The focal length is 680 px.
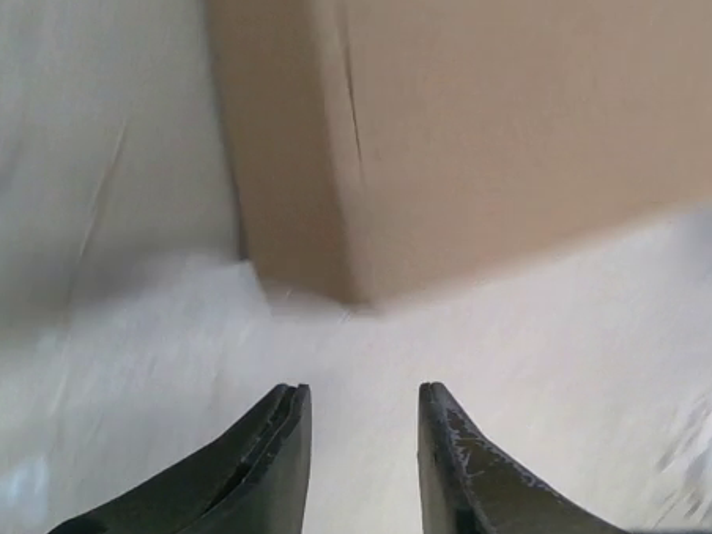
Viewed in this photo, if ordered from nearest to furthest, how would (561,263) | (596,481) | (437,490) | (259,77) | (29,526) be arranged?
(437,490), (259,77), (29,526), (561,263), (596,481)

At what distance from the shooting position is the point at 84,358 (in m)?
0.173

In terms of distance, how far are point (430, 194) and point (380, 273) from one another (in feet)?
0.068

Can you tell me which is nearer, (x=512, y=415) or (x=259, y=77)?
(x=259, y=77)

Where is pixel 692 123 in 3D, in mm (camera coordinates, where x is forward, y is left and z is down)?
(190, -97, -41)

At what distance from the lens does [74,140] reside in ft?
0.524

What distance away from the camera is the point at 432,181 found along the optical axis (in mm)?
149

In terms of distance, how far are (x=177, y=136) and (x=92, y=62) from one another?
0.083 feet

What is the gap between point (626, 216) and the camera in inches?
7.15

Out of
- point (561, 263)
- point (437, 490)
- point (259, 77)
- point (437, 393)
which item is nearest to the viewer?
point (437, 490)

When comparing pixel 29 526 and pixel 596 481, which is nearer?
pixel 29 526

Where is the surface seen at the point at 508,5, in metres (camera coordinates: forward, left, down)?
(0.149, -0.034, -0.058)

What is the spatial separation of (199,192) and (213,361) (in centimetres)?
4.8

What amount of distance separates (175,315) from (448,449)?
0.345 ft

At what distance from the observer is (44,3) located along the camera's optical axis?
150 mm

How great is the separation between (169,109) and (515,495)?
0.419ft

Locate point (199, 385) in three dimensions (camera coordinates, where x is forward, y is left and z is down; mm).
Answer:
(193, 44, 33)

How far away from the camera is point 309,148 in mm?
145

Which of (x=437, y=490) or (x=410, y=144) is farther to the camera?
(x=410, y=144)

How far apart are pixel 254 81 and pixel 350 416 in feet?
0.388

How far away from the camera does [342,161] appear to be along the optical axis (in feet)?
0.457

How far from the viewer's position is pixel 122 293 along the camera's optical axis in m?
0.174

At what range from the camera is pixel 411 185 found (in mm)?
147
